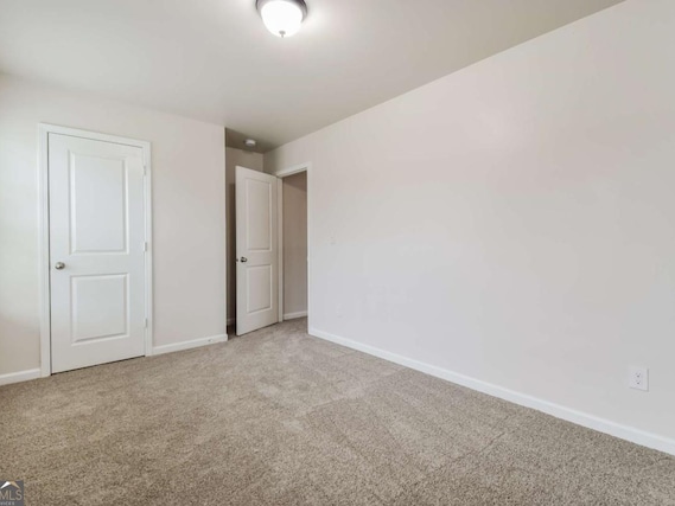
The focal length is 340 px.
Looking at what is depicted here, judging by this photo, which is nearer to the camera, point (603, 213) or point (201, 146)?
point (603, 213)

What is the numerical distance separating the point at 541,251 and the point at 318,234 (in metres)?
2.28

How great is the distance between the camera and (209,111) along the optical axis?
328 cm

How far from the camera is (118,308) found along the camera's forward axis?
3.07m

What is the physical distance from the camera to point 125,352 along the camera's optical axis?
3.12 meters

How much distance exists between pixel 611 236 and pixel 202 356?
3282mm

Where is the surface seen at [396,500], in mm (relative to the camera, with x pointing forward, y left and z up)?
(1447, -246, -1038)

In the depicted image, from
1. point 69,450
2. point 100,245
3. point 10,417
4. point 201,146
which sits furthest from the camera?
point 201,146

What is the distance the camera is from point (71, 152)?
2.81 metres

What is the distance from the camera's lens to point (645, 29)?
184cm

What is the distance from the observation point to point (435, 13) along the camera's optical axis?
1.94 meters

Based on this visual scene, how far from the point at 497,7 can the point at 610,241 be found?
4.70ft

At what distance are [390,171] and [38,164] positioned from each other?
9.52 feet

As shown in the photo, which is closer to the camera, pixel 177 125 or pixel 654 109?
pixel 654 109

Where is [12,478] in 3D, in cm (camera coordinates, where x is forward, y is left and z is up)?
(153, 149, -104)

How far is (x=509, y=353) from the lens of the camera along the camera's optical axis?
2.39 m

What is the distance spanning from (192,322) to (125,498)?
221 cm

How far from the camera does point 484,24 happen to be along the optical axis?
2.05m

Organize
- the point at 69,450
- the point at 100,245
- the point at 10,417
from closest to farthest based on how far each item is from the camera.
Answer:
the point at 69,450 → the point at 10,417 → the point at 100,245

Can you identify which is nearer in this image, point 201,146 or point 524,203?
point 524,203

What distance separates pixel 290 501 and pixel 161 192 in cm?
291

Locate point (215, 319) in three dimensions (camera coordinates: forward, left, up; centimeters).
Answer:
(369, 133, -72)

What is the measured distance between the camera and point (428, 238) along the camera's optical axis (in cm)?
283
